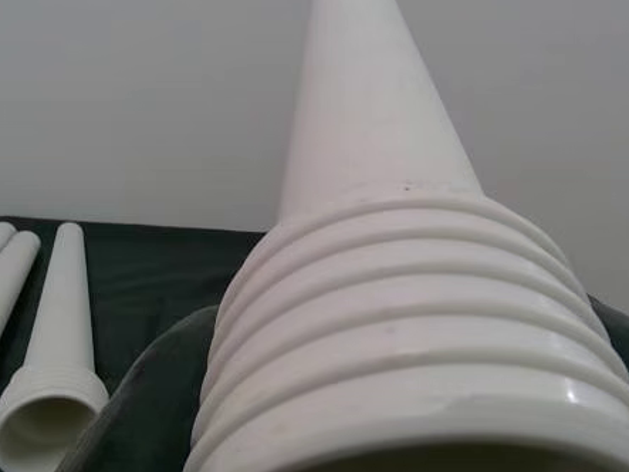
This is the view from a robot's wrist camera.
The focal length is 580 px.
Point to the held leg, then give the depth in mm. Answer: (381, 286), 56 mm
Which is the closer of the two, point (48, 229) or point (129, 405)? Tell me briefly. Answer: Point (129, 405).
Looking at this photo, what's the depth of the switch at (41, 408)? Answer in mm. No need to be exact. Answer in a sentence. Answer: The camera can't see the switch from here.
